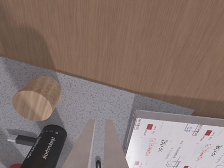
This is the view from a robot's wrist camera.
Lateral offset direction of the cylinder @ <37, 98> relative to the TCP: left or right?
Left, that's it.
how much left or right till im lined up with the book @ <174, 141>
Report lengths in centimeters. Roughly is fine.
Estimate: 13 centimeters right.
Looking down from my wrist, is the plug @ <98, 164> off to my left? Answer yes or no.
yes
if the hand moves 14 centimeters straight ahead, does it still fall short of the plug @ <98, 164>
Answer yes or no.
no
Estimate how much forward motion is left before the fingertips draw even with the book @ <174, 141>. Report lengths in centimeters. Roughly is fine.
About 7 centimeters along the axis.
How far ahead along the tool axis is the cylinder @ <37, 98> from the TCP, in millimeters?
47 millimeters ahead.
